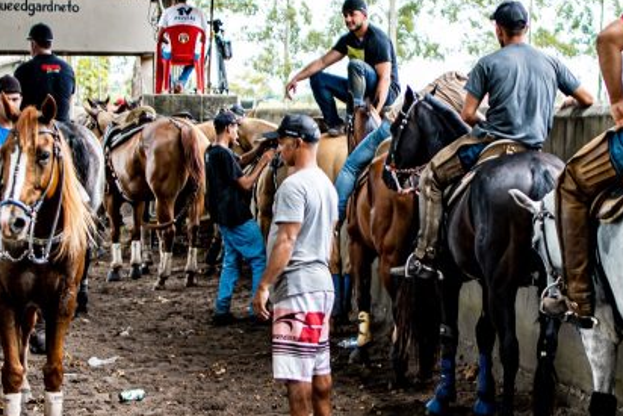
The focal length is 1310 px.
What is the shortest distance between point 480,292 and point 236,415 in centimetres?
260

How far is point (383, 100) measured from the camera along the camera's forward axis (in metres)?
13.1

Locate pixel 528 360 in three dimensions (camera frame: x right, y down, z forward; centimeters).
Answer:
(172, 122, 1038)

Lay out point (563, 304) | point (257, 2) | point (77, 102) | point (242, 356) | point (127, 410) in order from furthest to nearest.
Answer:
point (257, 2), point (77, 102), point (242, 356), point (127, 410), point (563, 304)

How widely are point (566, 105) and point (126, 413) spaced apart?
400 cm

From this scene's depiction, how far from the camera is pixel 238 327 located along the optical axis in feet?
44.5

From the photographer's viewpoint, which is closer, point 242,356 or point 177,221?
point 242,356

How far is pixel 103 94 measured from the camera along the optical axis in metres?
60.1

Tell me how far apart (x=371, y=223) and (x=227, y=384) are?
181 cm

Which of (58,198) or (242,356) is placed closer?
(58,198)

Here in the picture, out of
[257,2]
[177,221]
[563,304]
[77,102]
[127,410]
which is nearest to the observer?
[563,304]

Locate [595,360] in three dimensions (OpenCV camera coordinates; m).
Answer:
(1.58, 0.85, 7.25)

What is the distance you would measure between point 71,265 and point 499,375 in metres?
3.95

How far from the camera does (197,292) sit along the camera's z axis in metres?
15.6

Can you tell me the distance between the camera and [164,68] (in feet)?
72.7

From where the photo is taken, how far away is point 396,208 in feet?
35.4

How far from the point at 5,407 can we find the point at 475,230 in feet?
10.6

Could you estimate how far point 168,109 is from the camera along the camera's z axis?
68.3 ft

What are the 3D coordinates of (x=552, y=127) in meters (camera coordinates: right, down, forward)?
(1.91, -0.63, 10.28)

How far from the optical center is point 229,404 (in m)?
10.3

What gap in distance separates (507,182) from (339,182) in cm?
436

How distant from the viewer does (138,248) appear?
54.6 ft

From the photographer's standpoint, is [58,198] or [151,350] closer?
[58,198]
